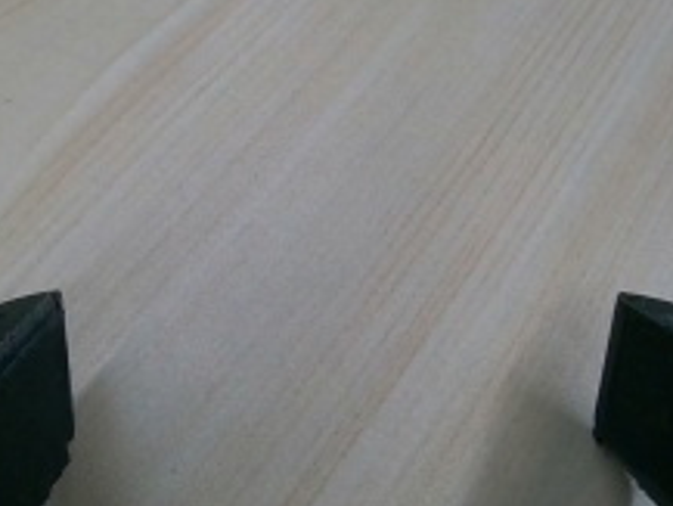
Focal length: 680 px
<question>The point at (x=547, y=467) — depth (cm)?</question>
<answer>~10.4 centimeters</answer>
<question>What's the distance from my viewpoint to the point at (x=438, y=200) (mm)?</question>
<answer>~127 millimeters</answer>
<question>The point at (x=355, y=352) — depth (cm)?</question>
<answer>~11.0 centimeters</answer>
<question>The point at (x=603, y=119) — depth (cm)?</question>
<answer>~14.1 centimeters</answer>
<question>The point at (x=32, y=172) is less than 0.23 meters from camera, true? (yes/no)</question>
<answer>Yes</answer>
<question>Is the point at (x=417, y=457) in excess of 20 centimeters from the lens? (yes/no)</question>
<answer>No</answer>
